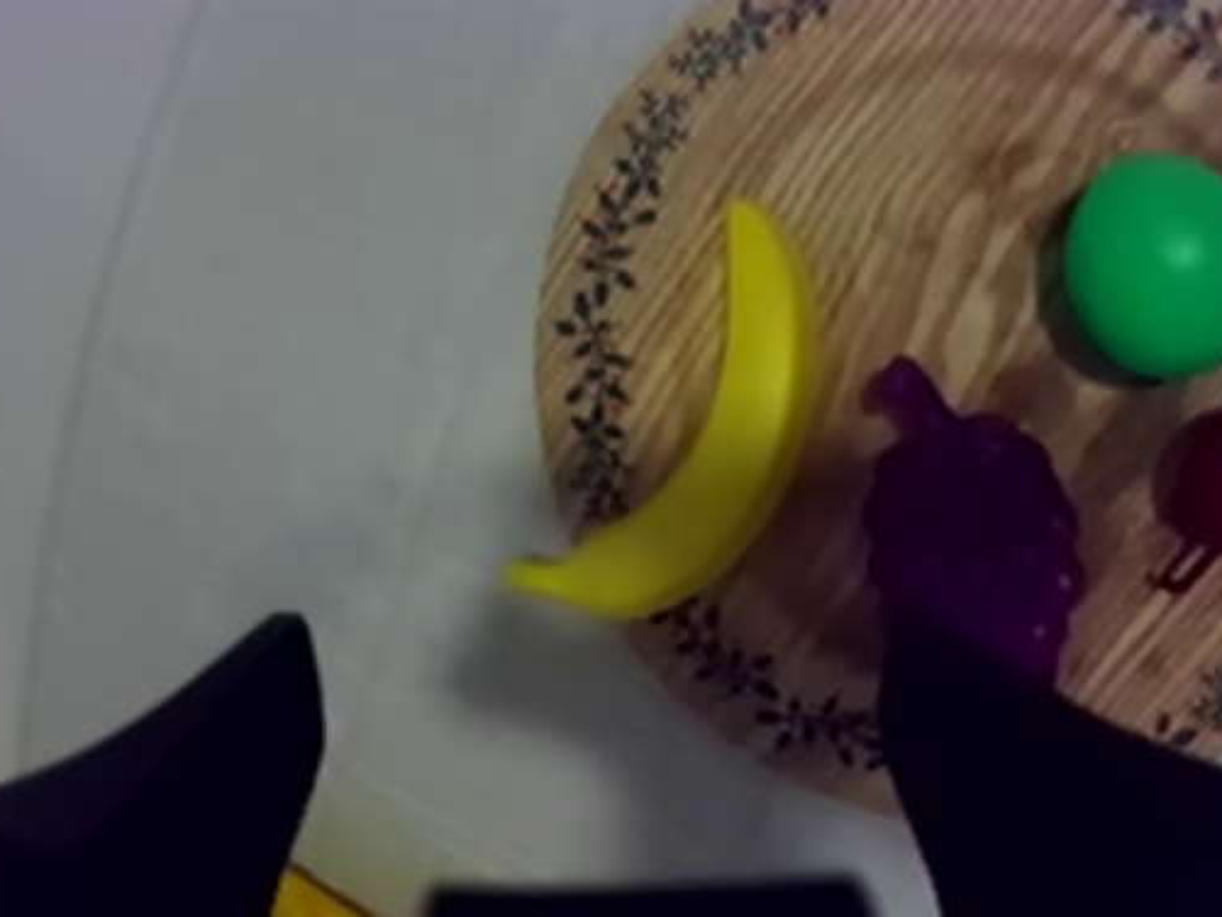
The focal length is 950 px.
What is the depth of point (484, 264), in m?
0.356
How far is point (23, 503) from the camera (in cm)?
44.5
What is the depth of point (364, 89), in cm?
36.5
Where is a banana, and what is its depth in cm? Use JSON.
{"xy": [711, 452], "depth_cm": 29.6}
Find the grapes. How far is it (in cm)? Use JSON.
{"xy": [967, 513], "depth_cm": 26.2}
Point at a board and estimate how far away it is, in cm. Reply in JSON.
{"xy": [918, 147], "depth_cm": 30.0}
